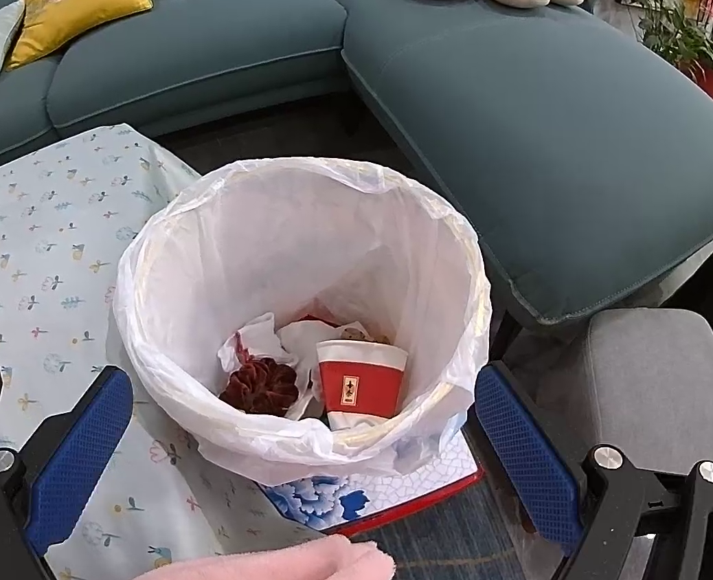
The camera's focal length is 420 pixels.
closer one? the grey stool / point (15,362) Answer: point (15,362)
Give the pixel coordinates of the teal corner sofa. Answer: (233,43)
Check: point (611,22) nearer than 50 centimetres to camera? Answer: nope
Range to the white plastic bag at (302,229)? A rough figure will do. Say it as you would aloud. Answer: forty-one centimetres
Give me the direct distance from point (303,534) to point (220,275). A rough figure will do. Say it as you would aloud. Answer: twenty-five centimetres
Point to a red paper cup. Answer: (361,384)
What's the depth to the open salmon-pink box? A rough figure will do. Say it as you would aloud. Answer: not in the image
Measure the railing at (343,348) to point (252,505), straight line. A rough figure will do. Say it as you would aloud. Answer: not in the image
